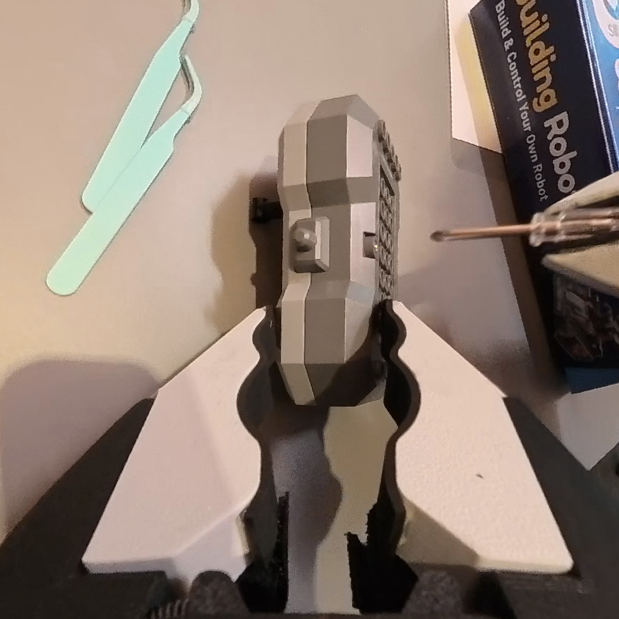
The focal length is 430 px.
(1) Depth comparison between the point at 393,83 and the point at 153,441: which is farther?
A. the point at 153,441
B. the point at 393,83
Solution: B.
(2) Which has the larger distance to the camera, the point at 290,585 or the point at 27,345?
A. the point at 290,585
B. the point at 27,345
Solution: A.
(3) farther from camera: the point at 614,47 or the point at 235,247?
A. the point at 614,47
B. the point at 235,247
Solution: A.
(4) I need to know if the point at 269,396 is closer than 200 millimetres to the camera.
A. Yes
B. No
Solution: A.
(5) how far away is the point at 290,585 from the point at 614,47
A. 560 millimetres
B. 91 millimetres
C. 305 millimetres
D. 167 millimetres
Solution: C.
